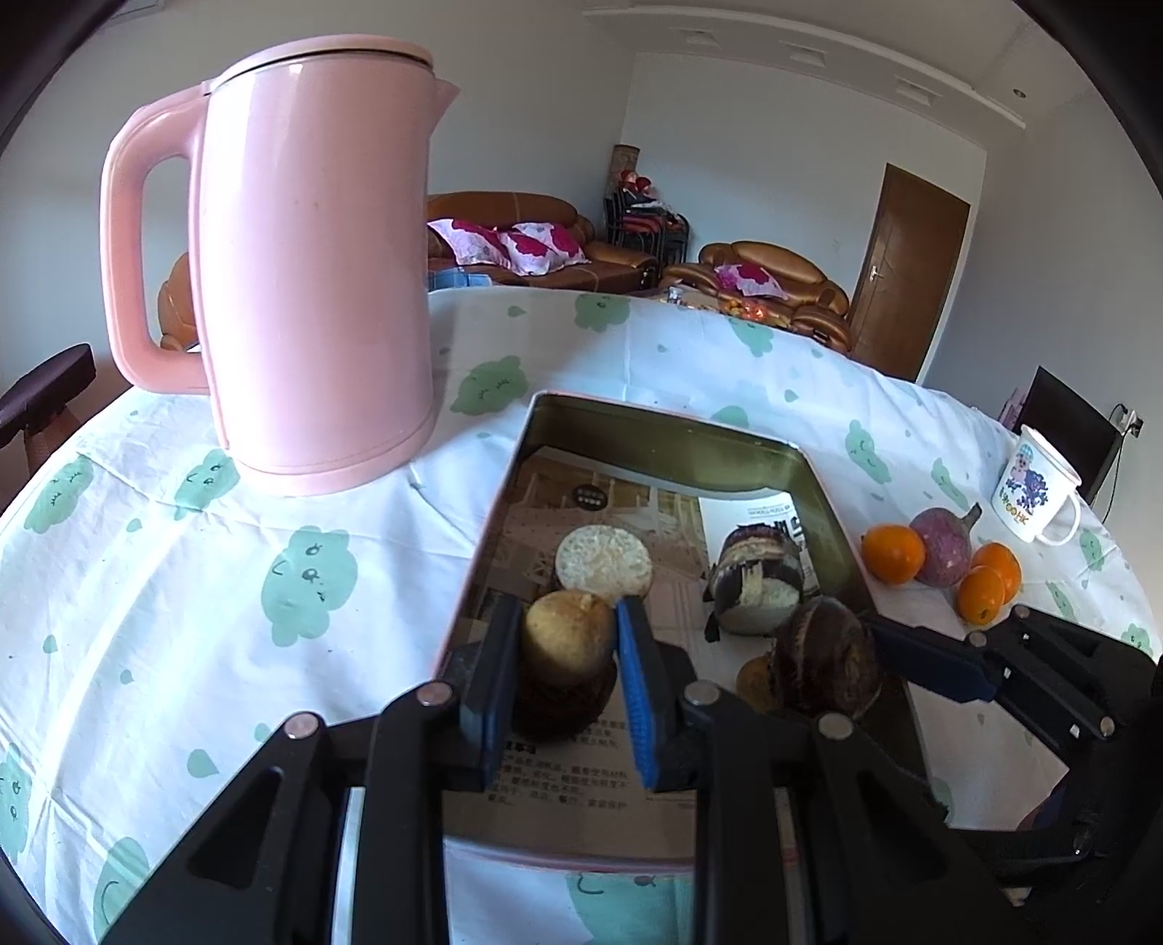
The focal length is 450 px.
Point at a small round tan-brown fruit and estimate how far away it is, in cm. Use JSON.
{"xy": [567, 634], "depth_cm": 10.4}
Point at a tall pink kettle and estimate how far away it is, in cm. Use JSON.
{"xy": [304, 405], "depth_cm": 18.3}
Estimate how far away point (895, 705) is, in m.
0.108
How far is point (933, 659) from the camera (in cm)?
9.5
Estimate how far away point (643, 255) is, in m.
3.172
